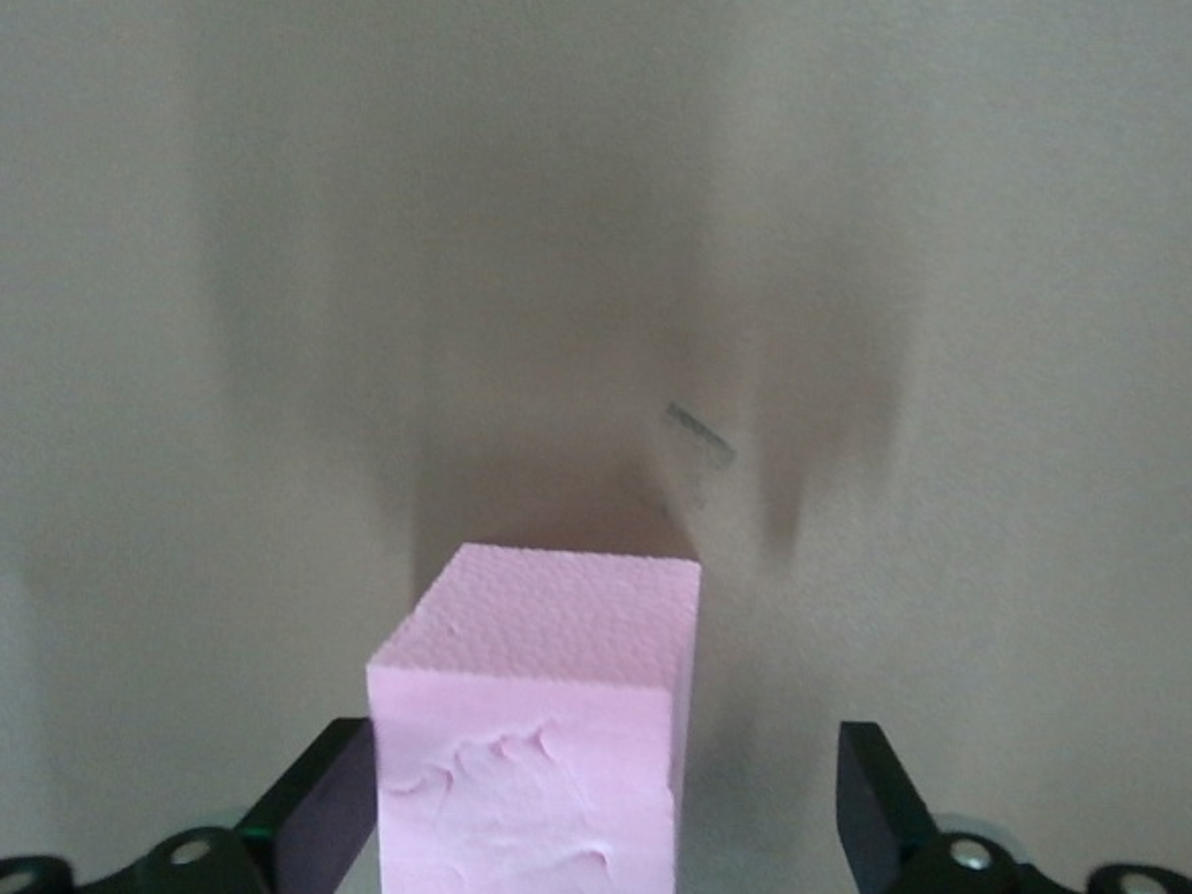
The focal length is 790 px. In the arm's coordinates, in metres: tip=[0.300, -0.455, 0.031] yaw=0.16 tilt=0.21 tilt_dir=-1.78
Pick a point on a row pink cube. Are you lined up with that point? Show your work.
Row pink cube: pixel (541, 767)
Where the gripper would land: (606, 767)
Error right in the image ≈ -0.010 m
Error up in the image ≈ 0.013 m
Image right, in the arm's axes = (cos(yaw), sin(yaw)) = (cos(0.16), sin(0.16)) = (0.987, 0.159)
Image up, in the arm's axes = (-sin(yaw), cos(yaw)) = (-0.159, 0.987)
Move = error right × image right + error up × image up = -0.010 × (0.987, 0.159) + 0.013 × (-0.159, 0.987) = (-0.012, 0.011) m
Goal = tip + move = (0.300, -0.455) + (-0.012, 0.011) = (0.288, -0.444) m
Length of the move = √((-0.012)² + 0.011²) = 0.016 m
Lined up (within 0.02 m)? 0.016 < 0.02, so yes
